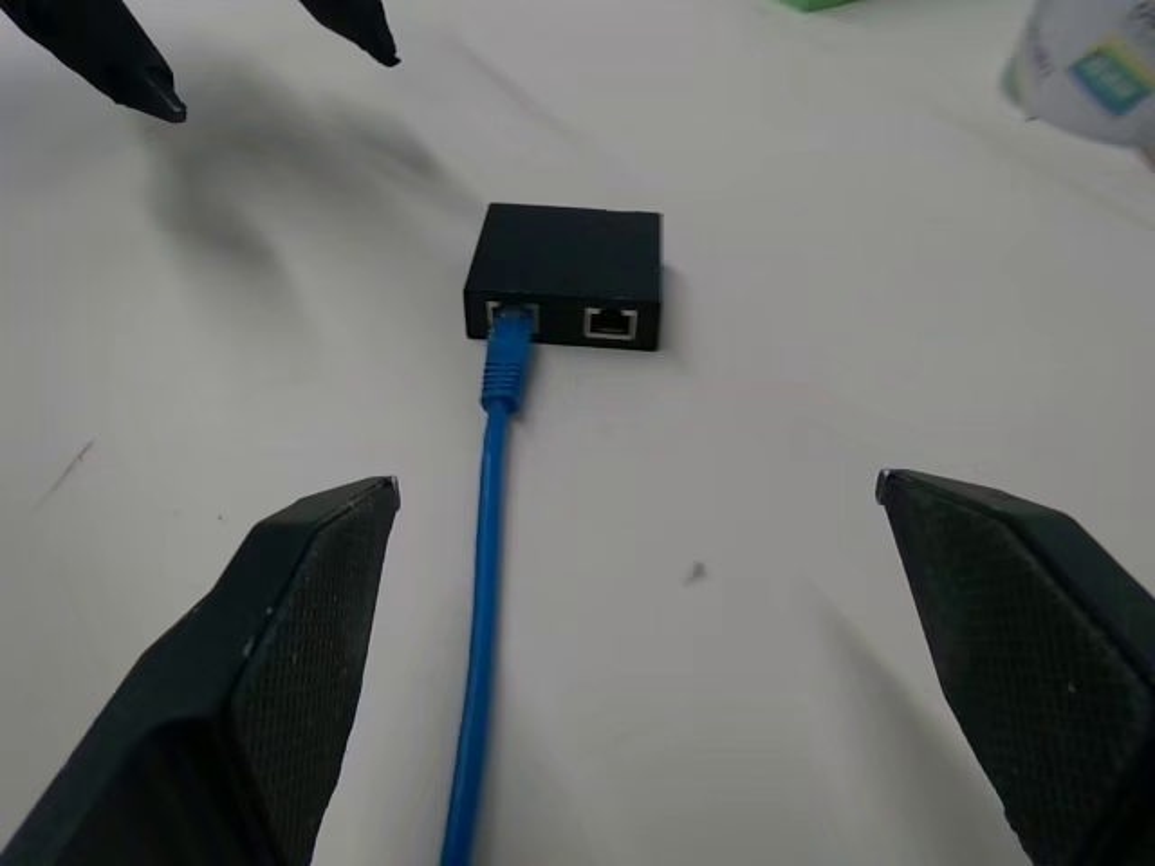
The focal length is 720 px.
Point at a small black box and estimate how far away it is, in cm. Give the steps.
Pixel: (583, 269)
Edge pixels: (471, 270), (662, 282)
Span in the image = sqrt((662 - 471)^2 + (282 - 270)^2) = 191 px
Actual span: about 5.3 cm
Distance = focal length * actual span / span in the image = 720 * 5.3 / 191 = 20.0 cm
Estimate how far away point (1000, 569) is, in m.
0.074
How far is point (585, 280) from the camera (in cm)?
19.8
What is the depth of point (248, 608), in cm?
6.5
